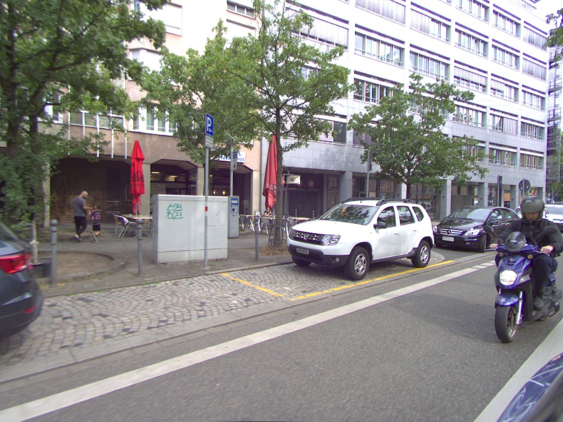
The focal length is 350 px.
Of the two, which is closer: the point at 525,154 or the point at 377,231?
the point at 377,231

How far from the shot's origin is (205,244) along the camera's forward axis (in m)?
8.00

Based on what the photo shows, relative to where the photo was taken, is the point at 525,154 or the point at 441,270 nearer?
the point at 441,270

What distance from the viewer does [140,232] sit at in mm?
6415

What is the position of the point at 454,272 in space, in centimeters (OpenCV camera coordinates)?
(396, 136, 833)

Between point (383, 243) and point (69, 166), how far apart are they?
684 inches

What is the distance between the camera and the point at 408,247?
857 centimetres

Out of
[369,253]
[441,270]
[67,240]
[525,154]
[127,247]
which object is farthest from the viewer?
[525,154]

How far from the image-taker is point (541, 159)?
134 feet

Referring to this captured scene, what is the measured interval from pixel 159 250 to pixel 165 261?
0.27m

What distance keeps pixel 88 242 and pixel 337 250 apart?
26.9ft

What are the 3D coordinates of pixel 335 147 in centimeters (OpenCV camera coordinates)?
(370, -425, 2460)

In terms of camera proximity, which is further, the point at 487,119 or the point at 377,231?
the point at 487,119

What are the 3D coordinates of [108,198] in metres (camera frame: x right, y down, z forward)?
(-9.81, -0.67, 19.27)

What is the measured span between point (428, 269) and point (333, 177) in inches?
815

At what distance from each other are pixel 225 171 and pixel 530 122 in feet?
114

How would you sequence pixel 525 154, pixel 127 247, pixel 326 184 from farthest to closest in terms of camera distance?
pixel 525 154, pixel 326 184, pixel 127 247

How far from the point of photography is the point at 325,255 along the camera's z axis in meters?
7.10

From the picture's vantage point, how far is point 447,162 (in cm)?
2071

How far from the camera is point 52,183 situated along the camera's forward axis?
58.3 ft

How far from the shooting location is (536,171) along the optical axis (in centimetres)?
3994

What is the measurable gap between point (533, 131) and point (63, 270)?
46.6 meters

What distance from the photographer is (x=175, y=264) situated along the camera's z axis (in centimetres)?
756
